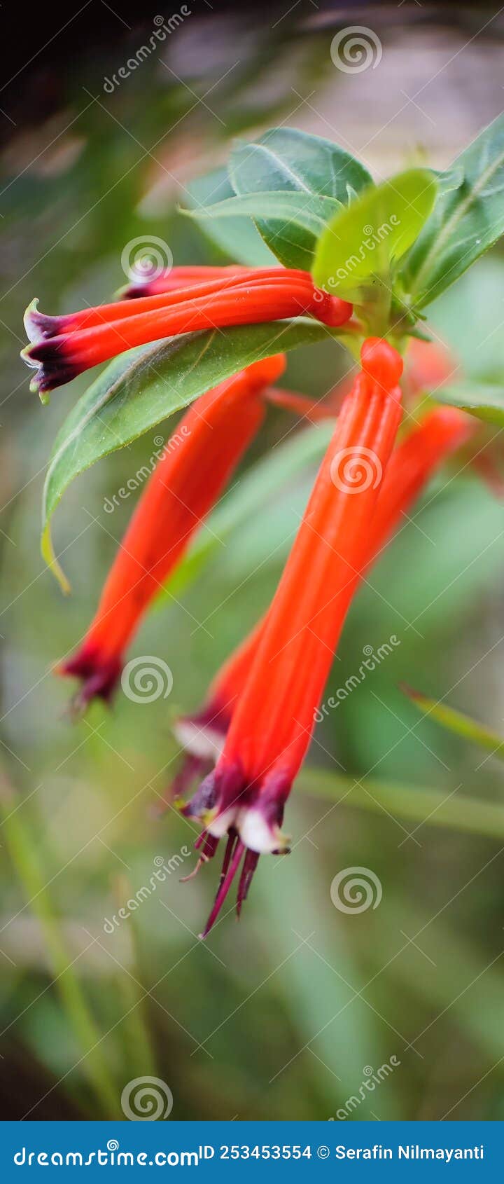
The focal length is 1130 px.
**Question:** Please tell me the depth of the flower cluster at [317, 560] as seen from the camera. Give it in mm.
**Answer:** ~53 millimeters.

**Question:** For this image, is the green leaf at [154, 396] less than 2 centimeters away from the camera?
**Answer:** No.

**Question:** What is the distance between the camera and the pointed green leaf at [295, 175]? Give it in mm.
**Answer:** ~56 millimeters.

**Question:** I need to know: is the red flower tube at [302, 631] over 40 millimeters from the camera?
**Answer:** Yes.

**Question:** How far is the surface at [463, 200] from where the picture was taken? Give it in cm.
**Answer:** ~5.6 centimeters.

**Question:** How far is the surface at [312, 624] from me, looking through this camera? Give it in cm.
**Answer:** ~5.2 centimeters.

